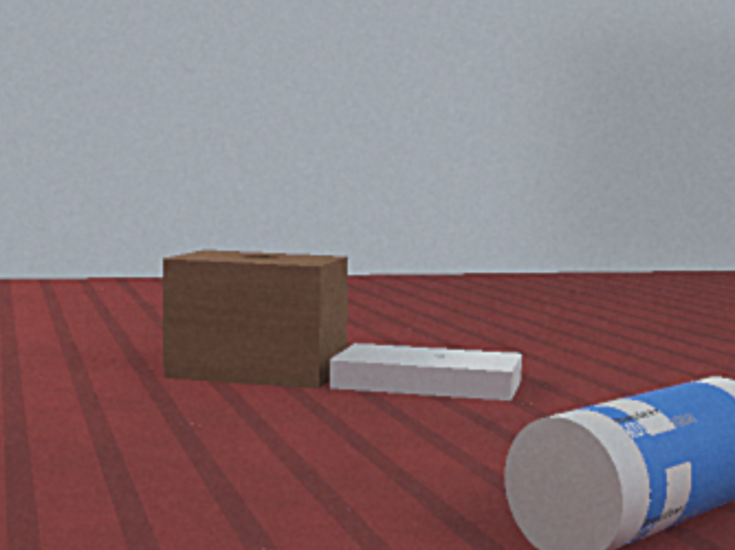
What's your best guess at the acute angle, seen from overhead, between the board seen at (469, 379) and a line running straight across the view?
13°.
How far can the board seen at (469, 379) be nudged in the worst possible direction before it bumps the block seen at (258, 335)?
0.005 m.
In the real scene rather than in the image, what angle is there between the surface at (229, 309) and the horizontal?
90°.
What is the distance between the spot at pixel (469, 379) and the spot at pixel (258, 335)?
0.120 m.
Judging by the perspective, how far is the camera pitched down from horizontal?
6°.
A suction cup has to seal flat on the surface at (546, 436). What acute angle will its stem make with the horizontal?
0°.
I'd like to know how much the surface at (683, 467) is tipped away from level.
76°.
